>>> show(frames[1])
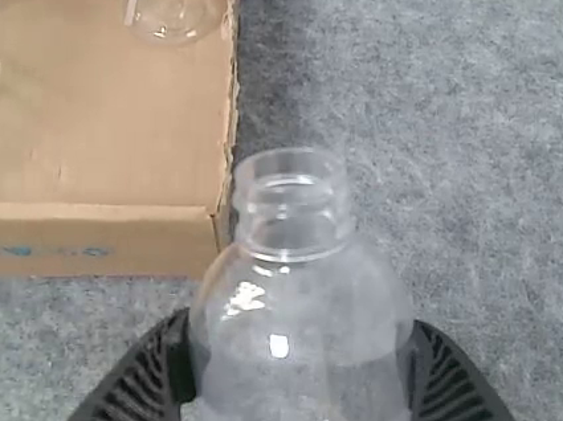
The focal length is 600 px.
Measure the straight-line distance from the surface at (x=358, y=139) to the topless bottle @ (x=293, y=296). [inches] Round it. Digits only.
6
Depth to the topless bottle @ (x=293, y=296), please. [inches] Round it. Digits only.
5
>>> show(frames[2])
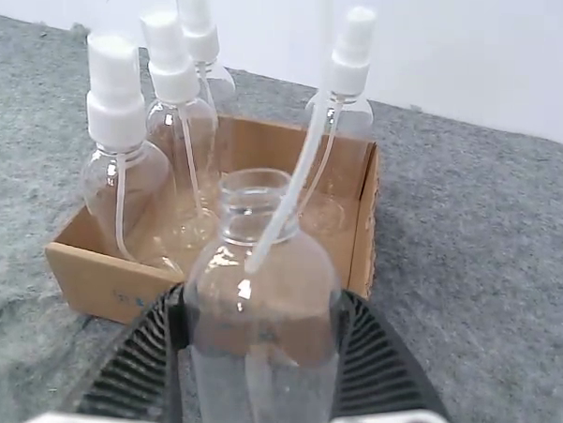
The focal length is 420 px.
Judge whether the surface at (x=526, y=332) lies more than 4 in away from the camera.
yes
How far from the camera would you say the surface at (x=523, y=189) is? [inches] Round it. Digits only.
14
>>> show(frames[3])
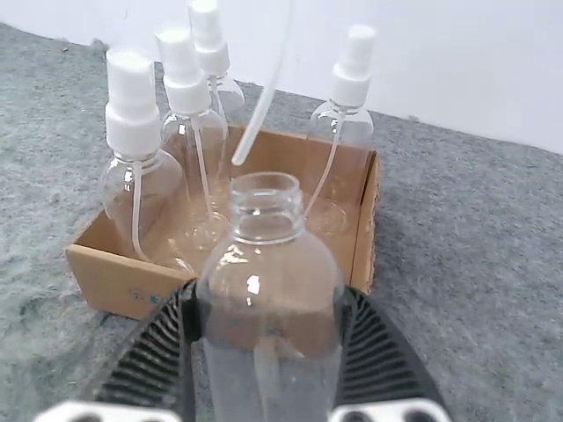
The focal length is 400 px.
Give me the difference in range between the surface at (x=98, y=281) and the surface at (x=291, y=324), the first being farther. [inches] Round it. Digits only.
5
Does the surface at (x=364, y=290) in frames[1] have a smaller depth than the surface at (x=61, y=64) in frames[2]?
yes
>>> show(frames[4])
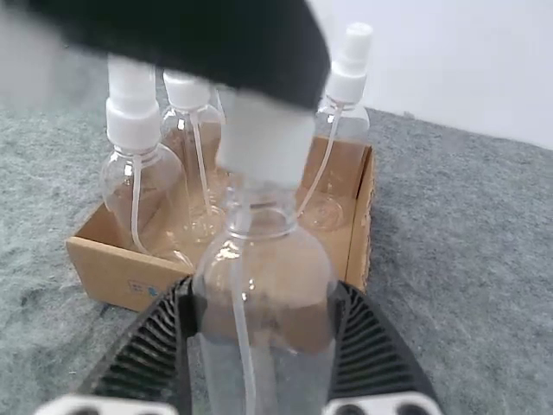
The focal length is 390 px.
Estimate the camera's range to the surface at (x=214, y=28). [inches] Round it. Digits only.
3
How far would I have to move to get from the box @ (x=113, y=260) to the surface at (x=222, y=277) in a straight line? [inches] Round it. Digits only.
6
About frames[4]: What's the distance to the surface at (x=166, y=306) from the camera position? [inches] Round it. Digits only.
4
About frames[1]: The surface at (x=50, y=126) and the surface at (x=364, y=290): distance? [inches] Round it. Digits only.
7
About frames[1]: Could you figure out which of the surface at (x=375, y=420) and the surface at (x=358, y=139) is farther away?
surface at (x=358, y=139)
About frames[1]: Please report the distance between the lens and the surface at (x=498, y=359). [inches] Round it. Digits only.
8
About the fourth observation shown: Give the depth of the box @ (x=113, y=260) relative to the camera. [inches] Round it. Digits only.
9
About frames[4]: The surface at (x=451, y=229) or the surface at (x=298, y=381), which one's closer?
surface at (x=298, y=381)
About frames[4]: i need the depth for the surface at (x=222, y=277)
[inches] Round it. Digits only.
4
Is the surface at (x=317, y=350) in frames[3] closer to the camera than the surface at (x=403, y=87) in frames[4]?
yes
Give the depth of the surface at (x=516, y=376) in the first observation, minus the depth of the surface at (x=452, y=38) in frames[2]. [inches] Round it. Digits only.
-9
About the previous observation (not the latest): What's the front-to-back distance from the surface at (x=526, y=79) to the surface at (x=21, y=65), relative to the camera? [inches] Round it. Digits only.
5
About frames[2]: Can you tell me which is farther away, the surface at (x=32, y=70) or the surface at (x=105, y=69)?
surface at (x=32, y=70)
